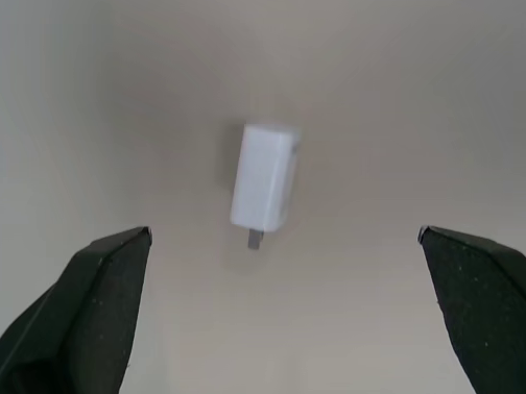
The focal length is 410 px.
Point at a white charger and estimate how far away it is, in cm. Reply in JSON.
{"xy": [268, 155], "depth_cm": 19.1}
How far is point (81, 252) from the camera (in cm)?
7.7
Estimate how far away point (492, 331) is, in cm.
7.5
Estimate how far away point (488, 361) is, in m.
0.08
